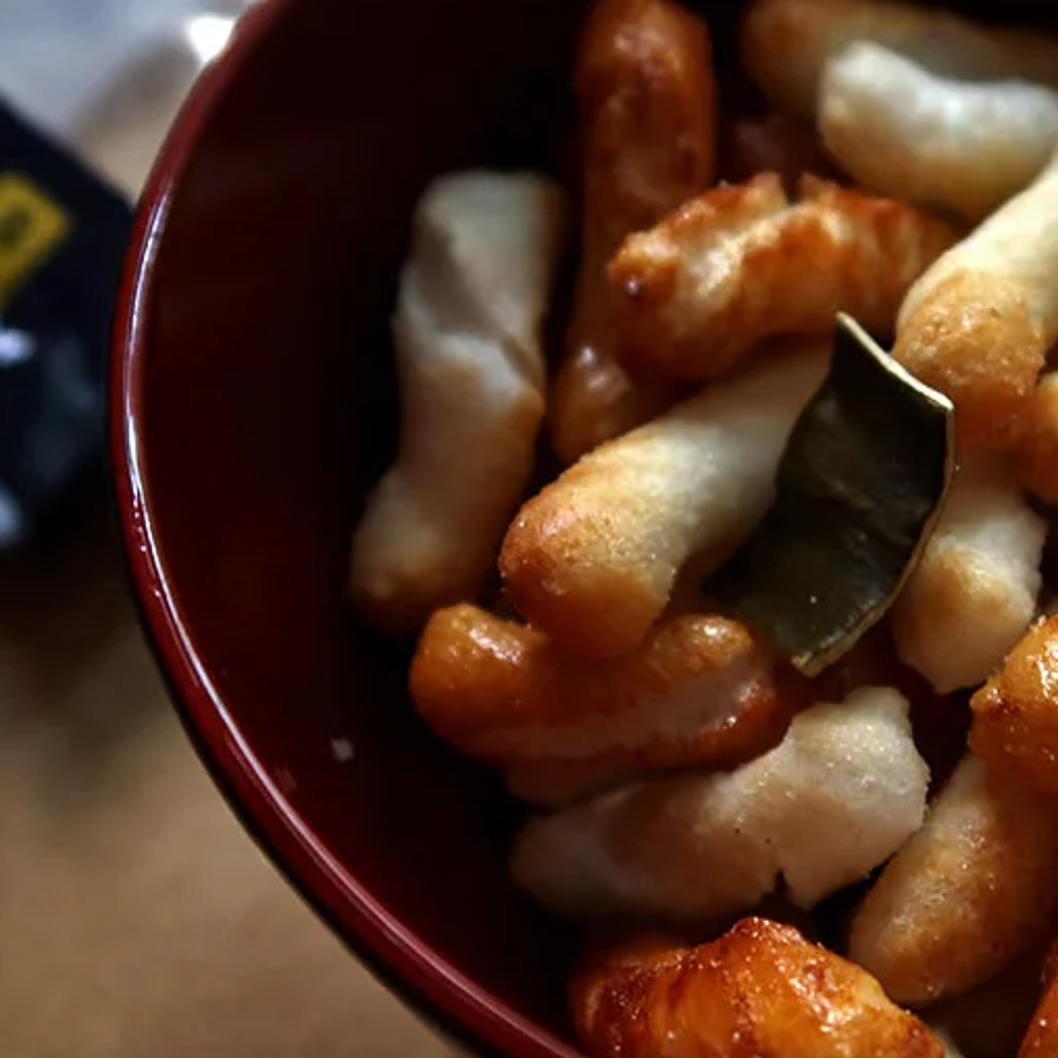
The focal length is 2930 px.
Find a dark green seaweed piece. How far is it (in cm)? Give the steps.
Location: (844, 507)
Endpoints: (784, 652), (902, 367)
Size in the image = sqrt((902 - 784)^2 + (652 - 367)^2) = 308 px
Real size: about 1.9 cm
Depth = focal length * real size / size in the image = 2930 * 1.9 / 308 = 18.1 cm
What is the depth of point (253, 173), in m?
0.188
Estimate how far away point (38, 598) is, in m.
0.230
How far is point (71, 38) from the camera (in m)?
0.255
